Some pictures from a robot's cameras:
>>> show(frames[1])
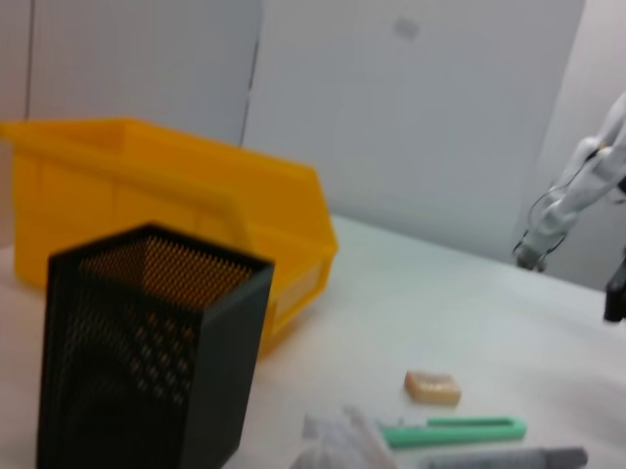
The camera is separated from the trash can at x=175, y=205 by 38.0 cm.
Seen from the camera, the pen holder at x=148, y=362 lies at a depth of 23.9 cm.
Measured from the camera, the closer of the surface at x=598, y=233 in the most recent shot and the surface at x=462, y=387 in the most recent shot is the surface at x=462, y=387 in the most recent shot.
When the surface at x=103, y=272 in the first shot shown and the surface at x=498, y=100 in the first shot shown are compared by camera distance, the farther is the surface at x=498, y=100 in the first shot shown.
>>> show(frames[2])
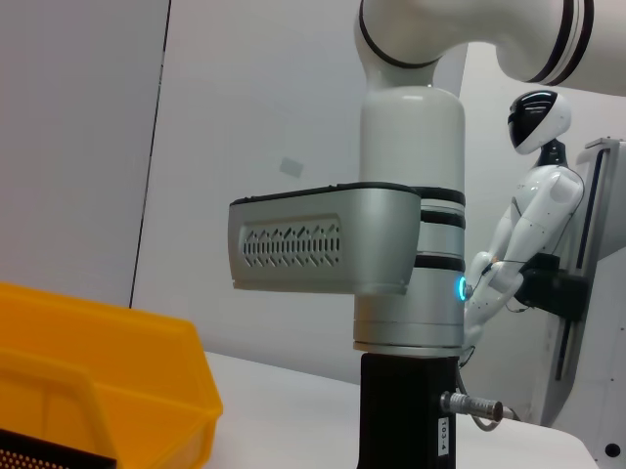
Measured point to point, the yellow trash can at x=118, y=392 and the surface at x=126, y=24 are 52.4 cm apart.
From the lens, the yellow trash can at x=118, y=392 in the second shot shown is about 46.0 cm away.
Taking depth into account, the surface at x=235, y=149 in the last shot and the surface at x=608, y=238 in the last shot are 143.7 cm apart.
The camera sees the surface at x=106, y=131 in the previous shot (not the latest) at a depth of 50.8 cm.
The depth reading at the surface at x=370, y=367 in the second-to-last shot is 43.5 cm.
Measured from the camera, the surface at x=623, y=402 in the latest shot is 184.0 cm away.
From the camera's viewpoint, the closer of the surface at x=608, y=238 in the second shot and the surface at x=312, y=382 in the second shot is the surface at x=312, y=382 in the second shot.
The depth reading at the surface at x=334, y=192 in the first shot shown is 85.6 cm.
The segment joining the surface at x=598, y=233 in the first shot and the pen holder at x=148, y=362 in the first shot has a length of 239.0 cm.
